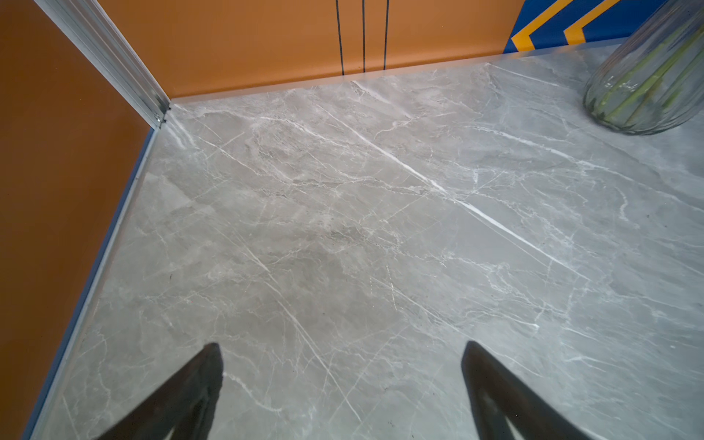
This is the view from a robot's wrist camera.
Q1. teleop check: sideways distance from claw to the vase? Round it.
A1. From here, 34 centimeters right.

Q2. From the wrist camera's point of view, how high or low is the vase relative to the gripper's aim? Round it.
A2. Looks like 6 centimeters up.

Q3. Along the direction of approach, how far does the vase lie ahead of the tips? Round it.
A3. Estimated 24 centimeters.

